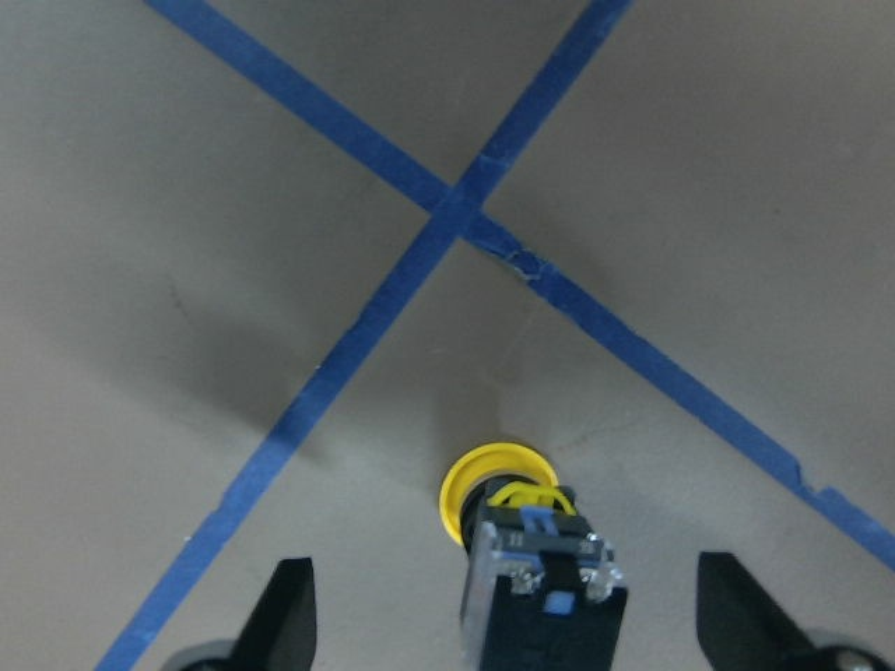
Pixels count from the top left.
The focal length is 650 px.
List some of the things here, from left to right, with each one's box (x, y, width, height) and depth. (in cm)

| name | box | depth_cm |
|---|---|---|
| blue tape | [95, 0, 534, 671] | 19.5 |
| yellow ring | [439, 442, 120, 103] | 20.8 |
| blue tape | [466, 215, 429, 355] | 20.1 |

